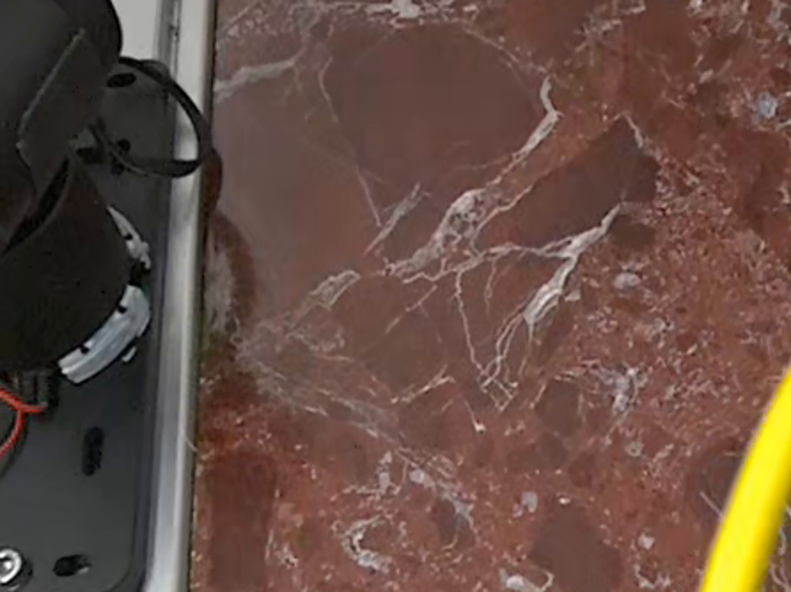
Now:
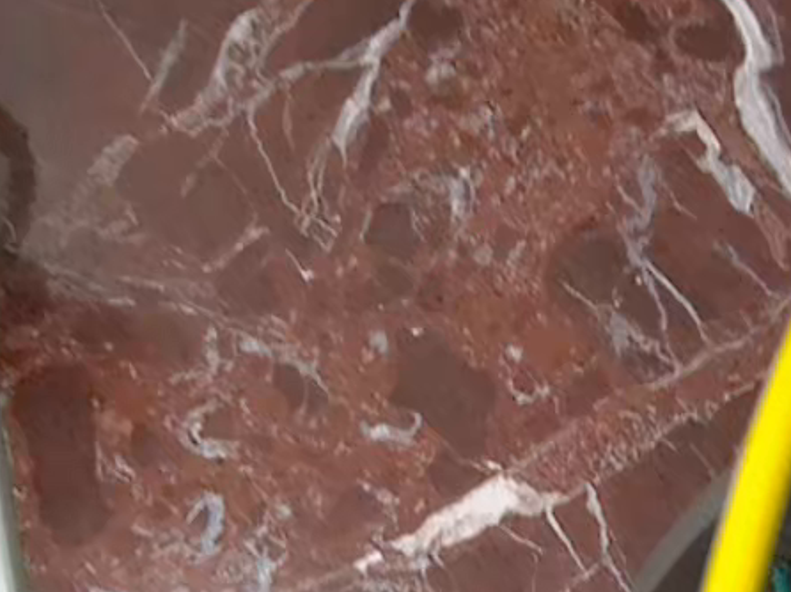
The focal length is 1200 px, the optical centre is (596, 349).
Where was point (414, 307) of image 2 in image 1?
[565, 479]
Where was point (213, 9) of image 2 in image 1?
[445, 180]
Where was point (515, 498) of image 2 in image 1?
out of view
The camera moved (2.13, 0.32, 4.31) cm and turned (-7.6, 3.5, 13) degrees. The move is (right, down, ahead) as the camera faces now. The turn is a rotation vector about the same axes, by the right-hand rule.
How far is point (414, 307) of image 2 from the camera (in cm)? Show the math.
In image 1: (565, 479)
Lens distortion: small, but non-square pixels can throw off triangulation
Depth by eye ≈ 33.3 cm
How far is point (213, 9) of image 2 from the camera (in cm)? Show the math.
In image 1: (445, 180)
Lens distortion: small, but non-square pixels can throw off triangulation
Depth by eye ≈ 37.6 cm
